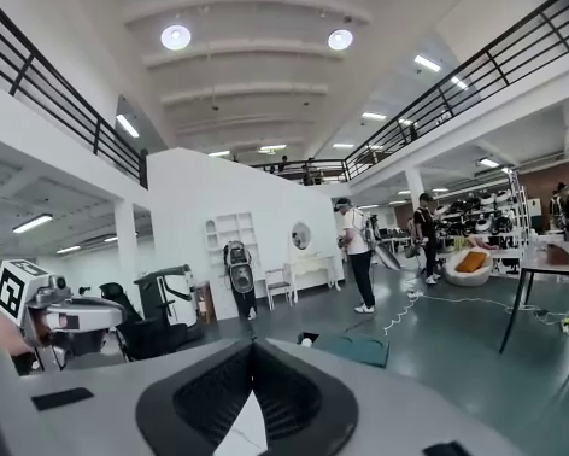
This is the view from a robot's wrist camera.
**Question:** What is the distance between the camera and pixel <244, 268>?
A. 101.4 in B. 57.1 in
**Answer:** A

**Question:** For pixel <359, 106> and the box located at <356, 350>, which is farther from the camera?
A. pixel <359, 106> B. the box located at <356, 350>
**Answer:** A

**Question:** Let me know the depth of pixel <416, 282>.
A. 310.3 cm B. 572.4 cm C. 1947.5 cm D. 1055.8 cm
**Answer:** A

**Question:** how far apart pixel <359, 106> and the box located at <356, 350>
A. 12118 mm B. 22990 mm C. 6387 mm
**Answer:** C

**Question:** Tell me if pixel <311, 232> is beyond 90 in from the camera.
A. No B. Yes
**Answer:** B

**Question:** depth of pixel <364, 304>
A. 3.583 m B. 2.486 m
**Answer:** B

